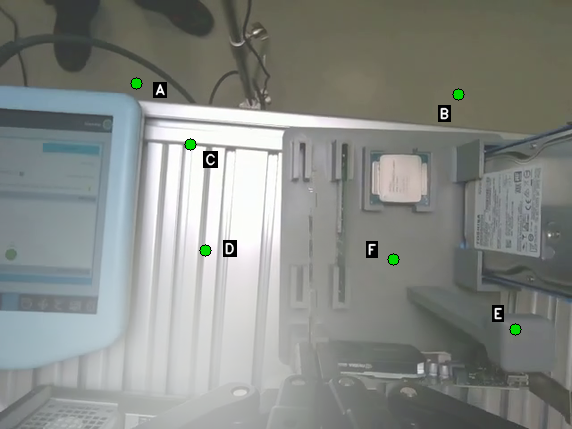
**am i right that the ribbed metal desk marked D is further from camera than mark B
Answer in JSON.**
{"value": false}

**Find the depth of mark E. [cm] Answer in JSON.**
{"value_cm": 19.0}

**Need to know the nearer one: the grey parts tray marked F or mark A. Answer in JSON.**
{"value": "grey parts tray marked F"}

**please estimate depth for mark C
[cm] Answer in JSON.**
{"value_cm": 32.6}

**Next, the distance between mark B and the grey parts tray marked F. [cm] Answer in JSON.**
{"value_cm": 109.1}

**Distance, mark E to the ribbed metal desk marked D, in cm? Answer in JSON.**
{"value_cm": 24.2}

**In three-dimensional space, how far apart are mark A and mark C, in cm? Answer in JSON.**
{"value_cm": 97.2}

